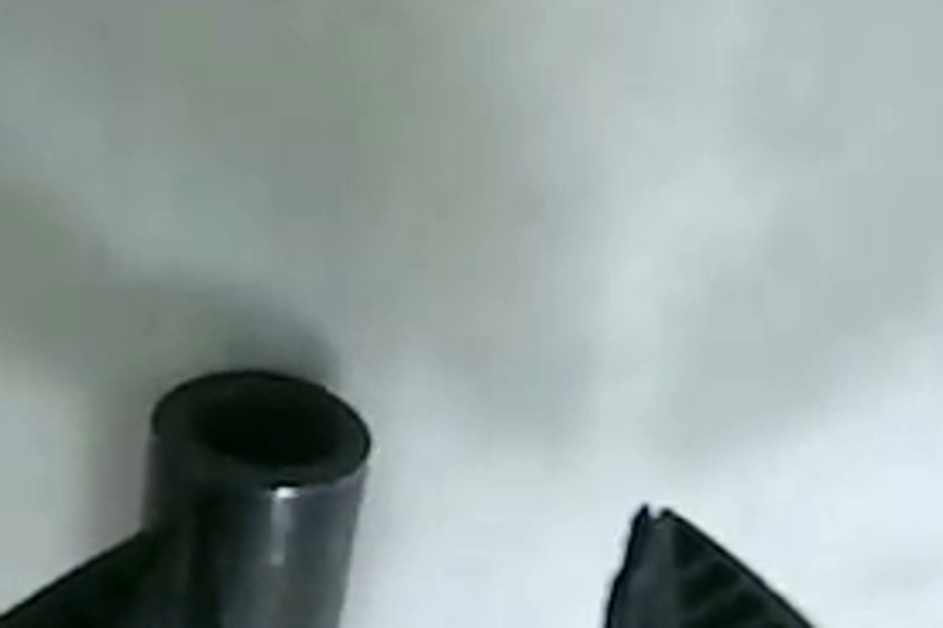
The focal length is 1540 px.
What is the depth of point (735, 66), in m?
0.112
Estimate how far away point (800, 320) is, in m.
0.123
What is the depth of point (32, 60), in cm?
11.9
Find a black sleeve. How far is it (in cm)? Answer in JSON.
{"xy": [262, 581], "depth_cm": 12.1}
